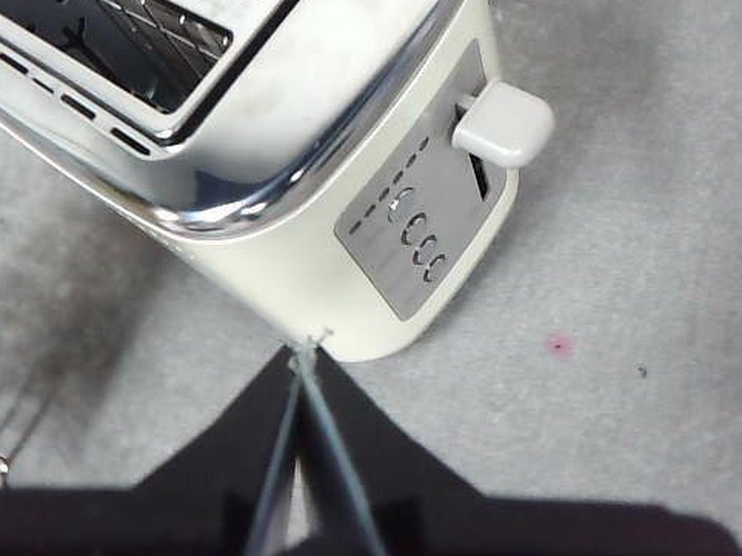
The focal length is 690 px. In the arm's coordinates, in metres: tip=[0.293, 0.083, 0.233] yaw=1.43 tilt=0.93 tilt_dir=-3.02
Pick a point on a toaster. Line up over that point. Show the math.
Toaster: pixel (227, 73)
Where the gripper would land: (470, 511)
Offset right in the image ≈ -0.042 m
Offset up in the image ≈ 0.111 m
Image right, in the arm's axes = (cos(yaw), sin(yaw)) = (cos(1.43), sin(1.43)) = (0.140, 0.990)
Image up, in the arm's axes = (-sin(yaw), cos(yaw)) = (-0.990, 0.140)
Move = offset right × image right + offset up × image up = -0.042 × (0.140, 0.990) + 0.111 × (-0.990, 0.140) = (-0.116, -0.026) m
Target = tip + move = (0.293, 0.083) + (-0.116, -0.026) = (0.177, 0.057) m
Length of the move = √((-0.116)² + (-0.026)²) = 0.119 m
Lined up before moving (within 0.02 m)? 0.119 ≥ 0.02, so no
